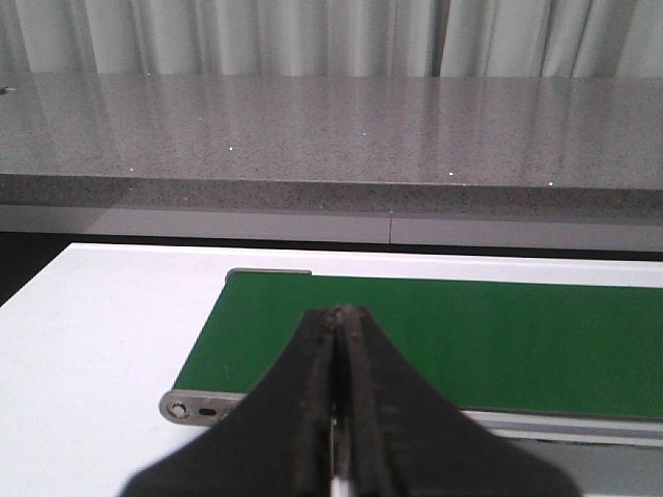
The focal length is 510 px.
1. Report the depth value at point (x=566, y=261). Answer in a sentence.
The z-distance from the camera to point (x=566, y=261) is 0.609 m.
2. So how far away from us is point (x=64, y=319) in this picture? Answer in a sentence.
The scene depth at point (x=64, y=319) is 0.517 m.
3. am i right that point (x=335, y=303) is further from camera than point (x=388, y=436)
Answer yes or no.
Yes
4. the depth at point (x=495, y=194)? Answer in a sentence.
From where the picture was taken, point (x=495, y=194) is about 0.577 m away.
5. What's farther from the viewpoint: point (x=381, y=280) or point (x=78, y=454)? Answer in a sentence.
In this photo, of point (x=381, y=280) and point (x=78, y=454), the more distant one is point (x=381, y=280).
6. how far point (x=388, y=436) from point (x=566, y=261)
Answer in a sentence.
A straight line from point (x=388, y=436) to point (x=566, y=261) would be 0.605 m long.
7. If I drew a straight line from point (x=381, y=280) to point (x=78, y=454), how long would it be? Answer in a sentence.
The segment joining point (x=381, y=280) and point (x=78, y=454) has a length of 0.271 m.
